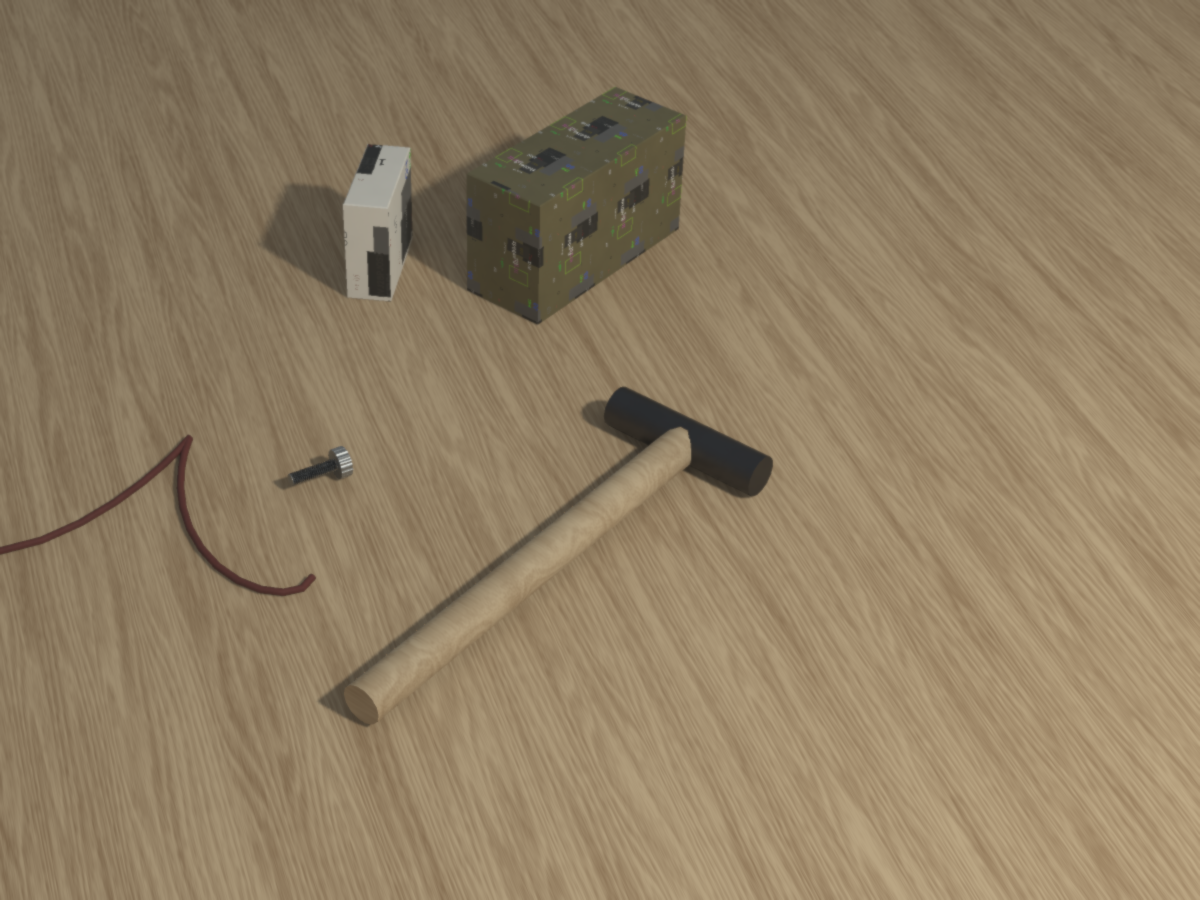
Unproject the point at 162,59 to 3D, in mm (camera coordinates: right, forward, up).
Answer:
(-356, 1648, 318)

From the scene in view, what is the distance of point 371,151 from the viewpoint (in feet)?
4.58

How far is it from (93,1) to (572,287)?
59.8cm

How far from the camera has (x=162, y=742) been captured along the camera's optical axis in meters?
1.06

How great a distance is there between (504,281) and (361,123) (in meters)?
0.28

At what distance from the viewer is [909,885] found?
1.00 meters

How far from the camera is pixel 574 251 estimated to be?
1.37 metres

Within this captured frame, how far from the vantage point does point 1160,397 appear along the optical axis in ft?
4.37

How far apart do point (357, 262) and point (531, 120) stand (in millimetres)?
280

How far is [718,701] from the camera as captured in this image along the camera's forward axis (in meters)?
1.10

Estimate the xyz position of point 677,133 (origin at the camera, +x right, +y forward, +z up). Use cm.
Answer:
(5.4, 141.4, 22.1)

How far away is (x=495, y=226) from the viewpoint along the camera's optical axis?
1.35 meters

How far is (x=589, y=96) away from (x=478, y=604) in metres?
0.63

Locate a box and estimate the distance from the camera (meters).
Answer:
(574, 203), 1.344 meters

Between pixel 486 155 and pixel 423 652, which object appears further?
pixel 486 155

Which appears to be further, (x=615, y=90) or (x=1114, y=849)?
(x=615, y=90)

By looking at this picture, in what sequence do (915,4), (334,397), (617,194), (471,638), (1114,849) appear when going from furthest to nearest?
1. (915,4)
2. (617,194)
3. (334,397)
4. (471,638)
5. (1114,849)

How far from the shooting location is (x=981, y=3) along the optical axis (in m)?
1.78
